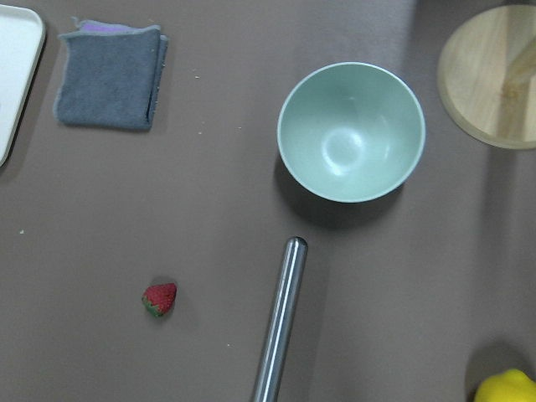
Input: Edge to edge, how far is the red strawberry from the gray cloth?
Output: ~175 mm
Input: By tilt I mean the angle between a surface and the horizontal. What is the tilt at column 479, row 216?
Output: ~0 deg
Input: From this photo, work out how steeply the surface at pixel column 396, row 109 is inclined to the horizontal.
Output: ~63 deg
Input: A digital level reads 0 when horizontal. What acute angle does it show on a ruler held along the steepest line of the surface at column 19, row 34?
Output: ~1 deg
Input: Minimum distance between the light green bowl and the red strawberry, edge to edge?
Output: ~170 mm
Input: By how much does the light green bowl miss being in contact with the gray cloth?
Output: ~160 mm
